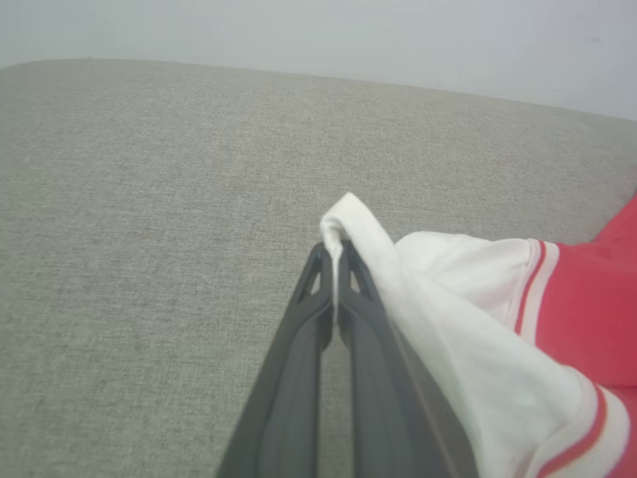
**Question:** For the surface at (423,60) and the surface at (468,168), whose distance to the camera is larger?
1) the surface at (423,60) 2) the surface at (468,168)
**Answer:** 1

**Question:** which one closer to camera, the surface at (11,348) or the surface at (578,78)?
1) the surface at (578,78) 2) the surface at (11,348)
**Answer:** 2

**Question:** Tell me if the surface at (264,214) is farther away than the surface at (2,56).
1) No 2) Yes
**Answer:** 1

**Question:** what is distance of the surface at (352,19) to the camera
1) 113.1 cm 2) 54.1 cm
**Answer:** 2

